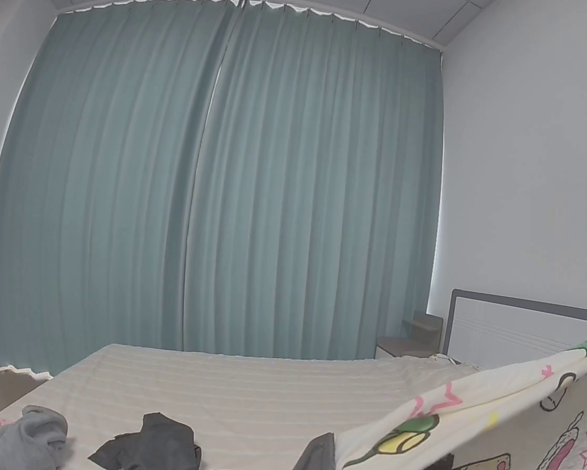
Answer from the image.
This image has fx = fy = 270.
depth check: the spot at (378, 395) beyond the spot at (438, 291)?
No
Distance of the spot at (375, 111) from the lens (feet)?
6.2 feet or so.
How far does the spot at (114, 195) lie from the point of view of this shot (feet)?
Approximately 5.4 feet.
